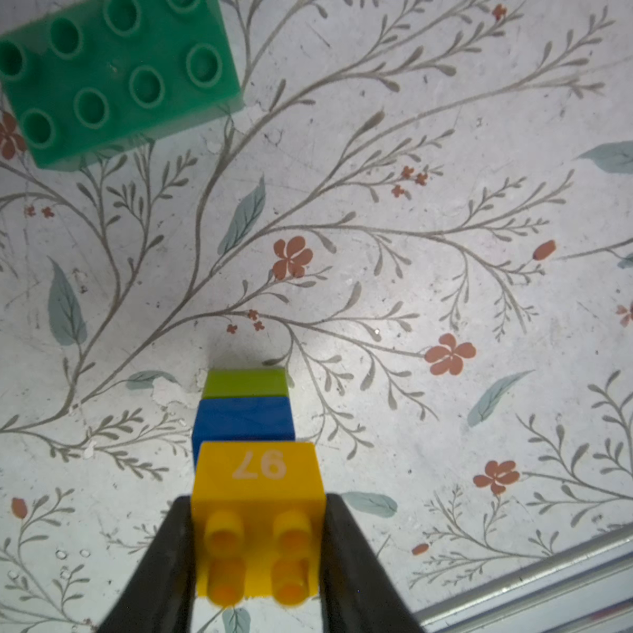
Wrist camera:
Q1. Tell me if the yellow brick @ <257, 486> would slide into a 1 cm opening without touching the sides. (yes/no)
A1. no

